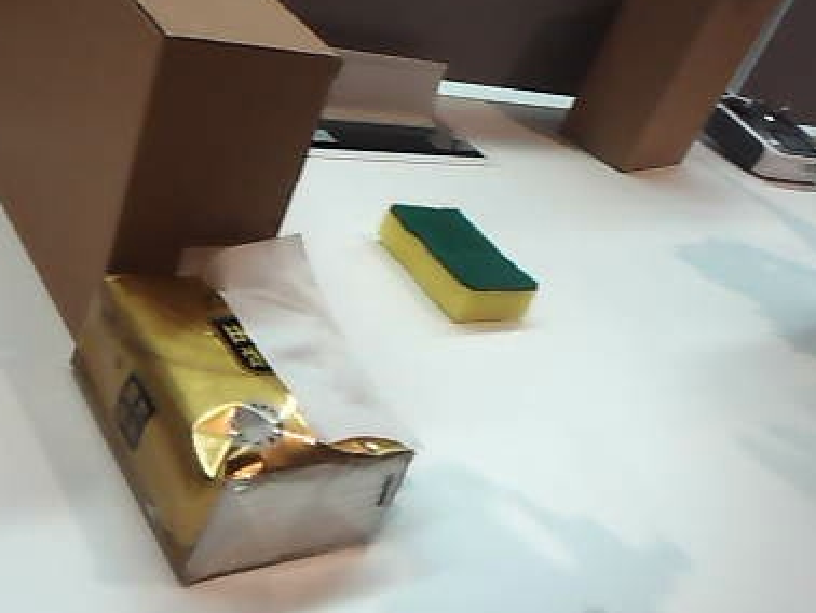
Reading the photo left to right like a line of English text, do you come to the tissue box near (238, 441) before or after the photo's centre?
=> Before.
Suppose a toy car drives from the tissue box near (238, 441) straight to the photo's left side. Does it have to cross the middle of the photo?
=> No.
